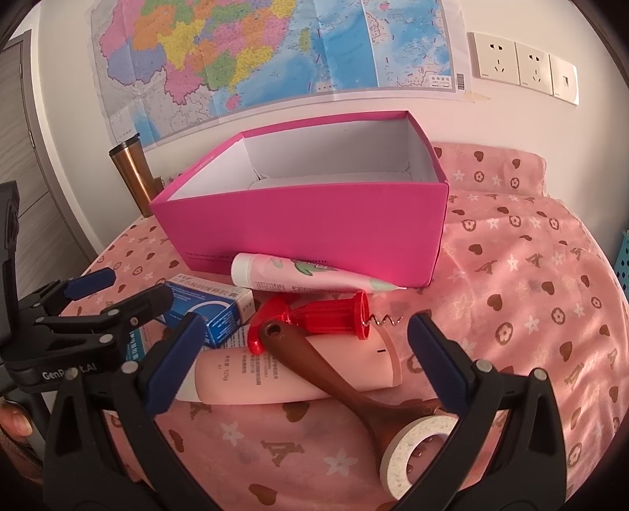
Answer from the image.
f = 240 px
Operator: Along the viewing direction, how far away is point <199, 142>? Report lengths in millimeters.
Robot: 483
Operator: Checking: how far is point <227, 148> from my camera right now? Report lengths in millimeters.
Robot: 365
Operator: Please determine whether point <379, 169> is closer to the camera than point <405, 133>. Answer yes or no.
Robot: No
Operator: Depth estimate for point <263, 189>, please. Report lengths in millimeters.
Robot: 177
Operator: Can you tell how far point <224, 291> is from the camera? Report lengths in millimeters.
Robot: 211
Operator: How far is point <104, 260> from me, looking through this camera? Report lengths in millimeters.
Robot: 363
